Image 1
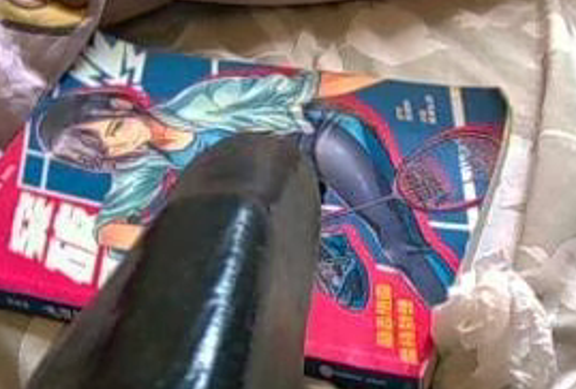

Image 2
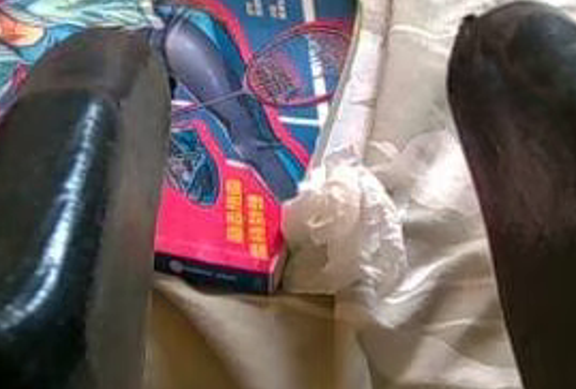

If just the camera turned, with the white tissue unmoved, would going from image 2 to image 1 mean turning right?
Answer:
No.
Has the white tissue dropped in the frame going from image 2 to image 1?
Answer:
Yes.
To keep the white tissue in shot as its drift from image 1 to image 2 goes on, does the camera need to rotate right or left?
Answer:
Left.
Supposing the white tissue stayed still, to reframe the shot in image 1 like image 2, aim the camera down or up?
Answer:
Down.
